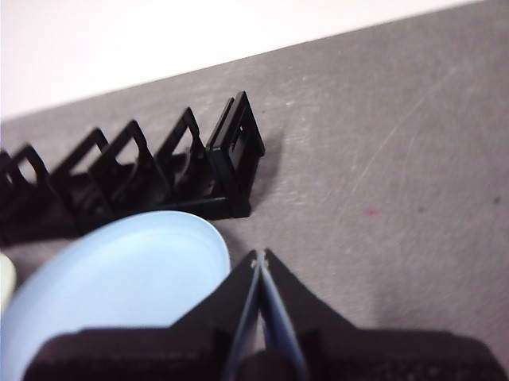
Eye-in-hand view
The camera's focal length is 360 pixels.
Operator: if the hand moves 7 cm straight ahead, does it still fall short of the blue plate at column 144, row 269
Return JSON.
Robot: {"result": true}
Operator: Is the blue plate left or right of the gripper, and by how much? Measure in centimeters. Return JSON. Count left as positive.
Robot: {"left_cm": 10.7}
